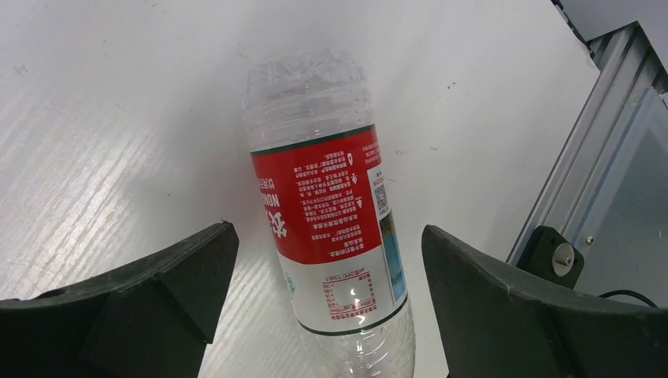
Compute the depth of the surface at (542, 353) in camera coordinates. 6.1 cm
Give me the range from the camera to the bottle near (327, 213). 14.7 cm
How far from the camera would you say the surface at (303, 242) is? 15.2 cm
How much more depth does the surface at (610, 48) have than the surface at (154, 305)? 23.5 cm
